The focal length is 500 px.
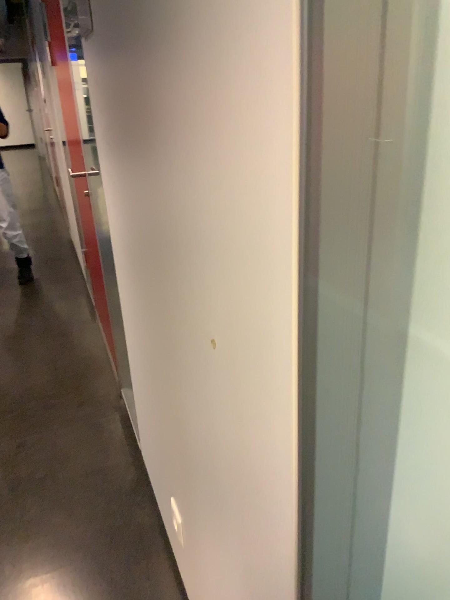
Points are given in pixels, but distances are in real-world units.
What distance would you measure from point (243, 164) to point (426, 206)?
0.51ft

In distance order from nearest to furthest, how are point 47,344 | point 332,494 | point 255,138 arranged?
1. point 255,138
2. point 332,494
3. point 47,344

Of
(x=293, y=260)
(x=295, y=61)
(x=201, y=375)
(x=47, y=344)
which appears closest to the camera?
(x=295, y=61)

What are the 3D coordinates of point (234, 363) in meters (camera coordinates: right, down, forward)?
(0.01, 0.08, 0.57)

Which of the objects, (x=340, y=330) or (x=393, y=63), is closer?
(x=393, y=63)

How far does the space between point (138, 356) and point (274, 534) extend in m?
0.85

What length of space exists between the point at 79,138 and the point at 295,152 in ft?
5.75

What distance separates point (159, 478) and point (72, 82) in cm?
142

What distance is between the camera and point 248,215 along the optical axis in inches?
17.8

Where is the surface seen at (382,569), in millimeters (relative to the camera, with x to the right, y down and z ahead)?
(156, 273, 495)

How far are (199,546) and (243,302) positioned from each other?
74 centimetres

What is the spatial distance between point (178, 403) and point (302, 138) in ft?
2.28

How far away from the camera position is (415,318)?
0.43 metres

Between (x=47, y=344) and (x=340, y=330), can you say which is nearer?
(x=340, y=330)

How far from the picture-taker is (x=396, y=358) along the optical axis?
1.30 ft

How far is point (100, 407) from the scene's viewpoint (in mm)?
2350

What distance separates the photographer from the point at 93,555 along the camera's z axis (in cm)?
160

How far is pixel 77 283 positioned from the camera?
389cm

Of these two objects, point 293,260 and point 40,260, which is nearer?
point 293,260

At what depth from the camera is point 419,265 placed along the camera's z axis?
0.42 metres

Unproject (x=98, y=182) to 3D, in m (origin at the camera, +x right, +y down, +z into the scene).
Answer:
(-0.53, -0.47, 2.13)

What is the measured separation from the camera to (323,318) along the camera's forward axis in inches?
15.2

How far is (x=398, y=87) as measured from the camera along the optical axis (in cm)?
35
